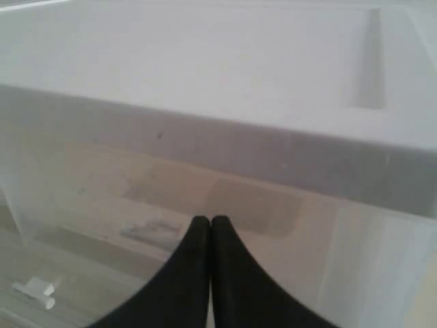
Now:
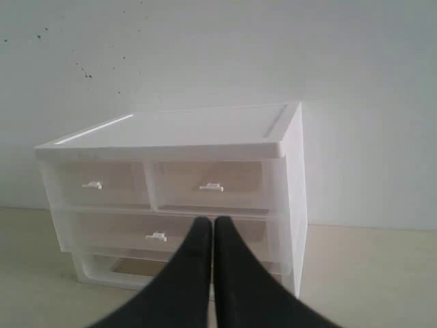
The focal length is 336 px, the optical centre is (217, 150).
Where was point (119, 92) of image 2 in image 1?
out of view
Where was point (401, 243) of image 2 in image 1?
out of view
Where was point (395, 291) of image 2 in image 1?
out of view
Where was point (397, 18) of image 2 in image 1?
out of view
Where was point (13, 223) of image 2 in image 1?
out of view
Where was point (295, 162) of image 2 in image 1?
hidden
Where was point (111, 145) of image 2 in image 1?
out of view
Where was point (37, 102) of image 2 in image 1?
out of view
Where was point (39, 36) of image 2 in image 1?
out of view
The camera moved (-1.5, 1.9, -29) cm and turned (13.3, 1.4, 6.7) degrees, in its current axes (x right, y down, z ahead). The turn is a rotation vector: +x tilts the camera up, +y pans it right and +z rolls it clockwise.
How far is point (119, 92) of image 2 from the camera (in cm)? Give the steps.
Same point in image 1: out of view, so can't triangulate
Estimated depth ~ 70.0 cm
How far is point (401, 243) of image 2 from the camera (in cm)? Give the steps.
Same point in image 1: out of view, so can't triangulate
Estimated depth ~ 55.7 cm
